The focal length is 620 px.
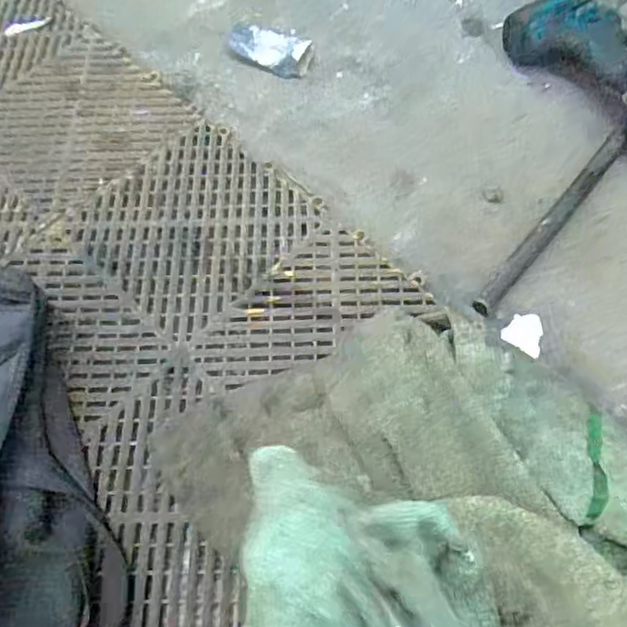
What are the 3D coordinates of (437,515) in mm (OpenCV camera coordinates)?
(73, 119, 365)

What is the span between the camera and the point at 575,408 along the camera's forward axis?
1.482 ft

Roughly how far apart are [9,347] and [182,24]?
18.49 inches

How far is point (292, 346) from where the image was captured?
0.555m

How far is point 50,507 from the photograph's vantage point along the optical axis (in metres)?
0.464

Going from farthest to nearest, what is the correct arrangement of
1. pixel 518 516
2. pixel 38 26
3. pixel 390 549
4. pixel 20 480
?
1. pixel 38 26
2. pixel 20 480
3. pixel 518 516
4. pixel 390 549

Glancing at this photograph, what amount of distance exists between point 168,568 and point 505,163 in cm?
50.4

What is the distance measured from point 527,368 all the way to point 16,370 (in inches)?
15.59

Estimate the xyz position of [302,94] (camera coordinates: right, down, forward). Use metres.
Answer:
(-0.013, -0.248, 0.700)

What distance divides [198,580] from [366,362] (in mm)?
211

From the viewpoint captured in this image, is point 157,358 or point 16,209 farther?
point 16,209

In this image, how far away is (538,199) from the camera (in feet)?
2.044

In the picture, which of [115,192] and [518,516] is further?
[115,192]

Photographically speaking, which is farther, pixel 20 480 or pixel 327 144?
pixel 327 144

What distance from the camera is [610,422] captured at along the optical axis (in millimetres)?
514

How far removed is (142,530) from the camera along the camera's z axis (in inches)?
19.18

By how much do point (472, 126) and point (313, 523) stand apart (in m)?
0.503

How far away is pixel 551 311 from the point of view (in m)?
0.562

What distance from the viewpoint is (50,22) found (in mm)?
743

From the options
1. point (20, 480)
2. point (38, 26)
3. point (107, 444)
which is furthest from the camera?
point (38, 26)

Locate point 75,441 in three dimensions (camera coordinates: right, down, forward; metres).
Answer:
(-0.196, 0.105, 0.509)

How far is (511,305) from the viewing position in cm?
57.1

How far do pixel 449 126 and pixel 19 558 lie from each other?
572mm
